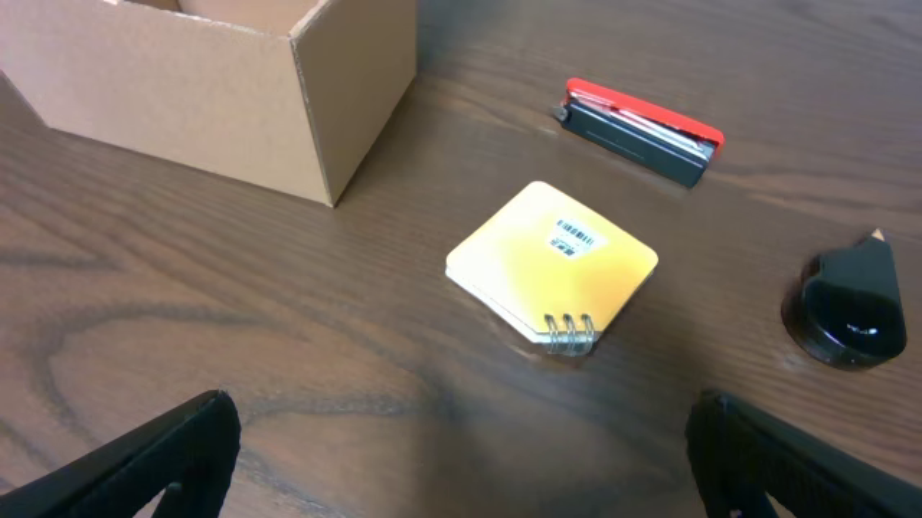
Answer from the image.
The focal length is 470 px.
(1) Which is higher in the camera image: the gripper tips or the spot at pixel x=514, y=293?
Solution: the spot at pixel x=514, y=293
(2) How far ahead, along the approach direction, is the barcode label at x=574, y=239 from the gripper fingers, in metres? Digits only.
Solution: 0.149
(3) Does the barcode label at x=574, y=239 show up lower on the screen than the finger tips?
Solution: no
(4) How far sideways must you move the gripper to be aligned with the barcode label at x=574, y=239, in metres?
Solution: right by 0.059
